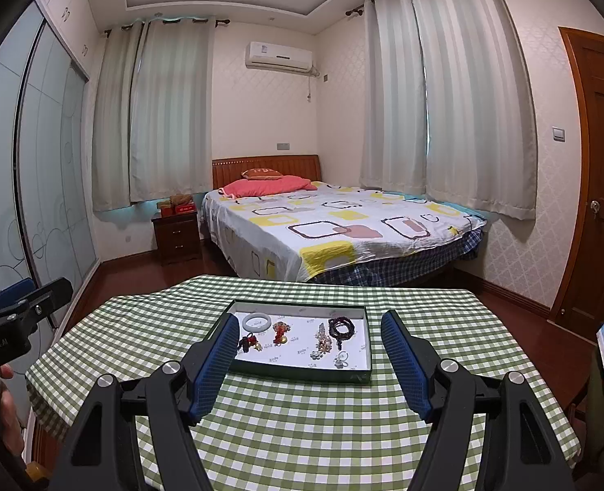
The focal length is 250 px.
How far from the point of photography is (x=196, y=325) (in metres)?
0.553

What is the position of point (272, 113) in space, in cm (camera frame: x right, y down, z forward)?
(-36.9, -159.6, 272.5)

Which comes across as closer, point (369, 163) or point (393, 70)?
point (393, 70)

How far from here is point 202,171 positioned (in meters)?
2.391

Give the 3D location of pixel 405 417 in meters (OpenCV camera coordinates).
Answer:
(0.158, 0.265, 0.295)

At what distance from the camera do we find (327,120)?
112.14 inches

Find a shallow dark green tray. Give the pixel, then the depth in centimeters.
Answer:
[299,374], 39.1 centimeters

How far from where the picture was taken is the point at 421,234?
46.17 inches

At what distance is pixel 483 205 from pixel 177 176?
271.9 cm

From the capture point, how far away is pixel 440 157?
159.9cm

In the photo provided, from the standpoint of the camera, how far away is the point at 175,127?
7.023ft

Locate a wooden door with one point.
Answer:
(600, 175)

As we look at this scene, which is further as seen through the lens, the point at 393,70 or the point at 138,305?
the point at 393,70

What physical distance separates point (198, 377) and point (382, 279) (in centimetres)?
101.5

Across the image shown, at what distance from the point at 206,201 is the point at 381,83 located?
80.22 inches

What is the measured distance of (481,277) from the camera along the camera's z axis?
152.0 centimetres

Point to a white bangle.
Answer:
[257, 321]

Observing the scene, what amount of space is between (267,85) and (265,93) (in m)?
0.118

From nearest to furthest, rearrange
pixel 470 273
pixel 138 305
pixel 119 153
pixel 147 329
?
pixel 147 329, pixel 138 305, pixel 470 273, pixel 119 153

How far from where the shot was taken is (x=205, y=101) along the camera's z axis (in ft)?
7.153

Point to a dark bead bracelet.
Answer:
[342, 327]
